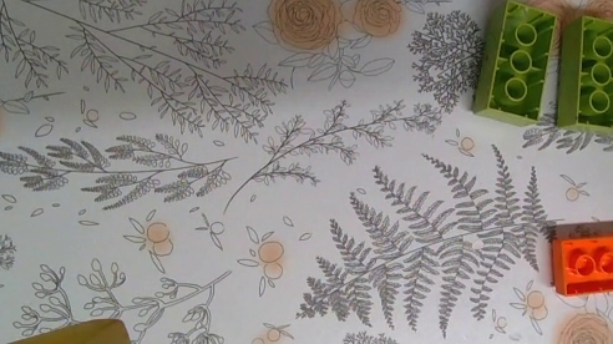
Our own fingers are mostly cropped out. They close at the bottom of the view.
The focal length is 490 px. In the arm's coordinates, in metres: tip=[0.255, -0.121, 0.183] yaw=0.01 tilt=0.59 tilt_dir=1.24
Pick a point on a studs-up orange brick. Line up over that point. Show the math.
Studs-up orange brick: pixel (606, 262)
Going straight down, the gripper lands at: (302, 257)
Error right in the image ≈ 0.178 m
Error up in the image ≈ -0.009 m
Image right, in the arm's axes = (cos(yaw), sin(yaw)) = (cos(0.01), sin(0.01)) = (1.000, 0.010)
Image up, in the arm's axes = (-sin(yaw), cos(yaw)) = (-0.010, 1.000)
Move = error right × image right + error up × image up = 0.178 × (1.000, 0.010) + (-0.009) × (-0.010, 1.000) = (0.178, -0.007) m
Goal = tip + move = (0.255, -0.121) + (0.178, -0.007) = (0.433, -0.128) m
Distance to move = √(0.178² + (-0.007)²) = 0.178 m
Lined up before the move (within 0.02 m)? 0.178 ≥ 0.02, so no
